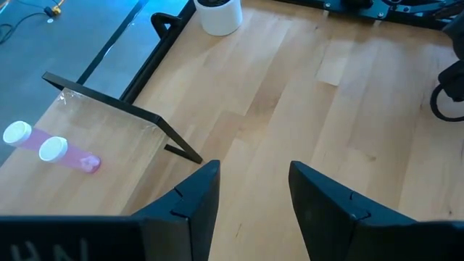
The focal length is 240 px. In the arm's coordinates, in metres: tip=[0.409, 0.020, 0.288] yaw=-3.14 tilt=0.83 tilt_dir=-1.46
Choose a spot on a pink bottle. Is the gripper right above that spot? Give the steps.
Pink bottle: pixel (60, 152)
Going straight down, the gripper lands at: (263, 230)
Offset right in the picture ≈ -0.199 m
Offset up in the picture ≈ 0.057 m
Picture right, in the arm's axes = (cos(yaw), sin(yaw)) = (cos(-3.14), sin(-3.14)) = (-1.000, -0.002)
Picture up, in the arm's axes = (-sin(yaw), cos(yaw)) = (0.002, -1.000)
Move = offset right * picture right + offset up * picture up = -0.199 * (-1.000, -0.002) + 0.057 * (0.002, -1.000) = (0.199, -0.057) m
New position = tip + move = (0.409, 0.020) + (0.199, -0.057) = (0.608, -0.037) m
Length of the move = sqrt(0.199^2 + (-0.057)^2) = 0.207 m
Lined up (within 0.02 m)? 0.207 >= 0.02, so no
